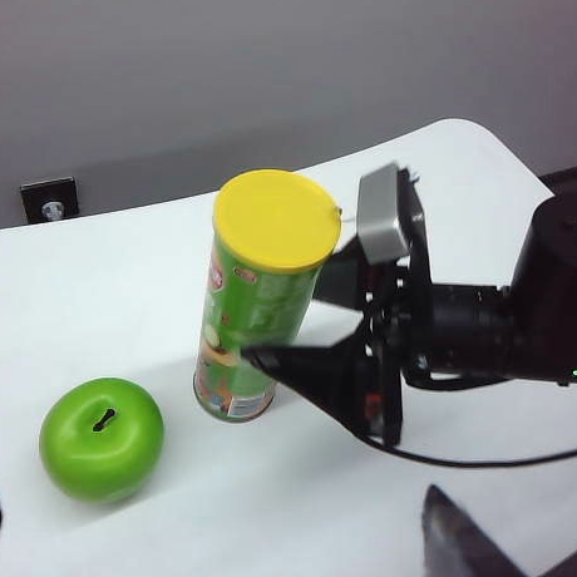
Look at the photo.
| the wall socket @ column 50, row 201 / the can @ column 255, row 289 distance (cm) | 80.2 |
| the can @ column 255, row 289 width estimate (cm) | 6.1 |
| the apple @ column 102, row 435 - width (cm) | 7.9 |
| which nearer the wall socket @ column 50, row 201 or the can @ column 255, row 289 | can |
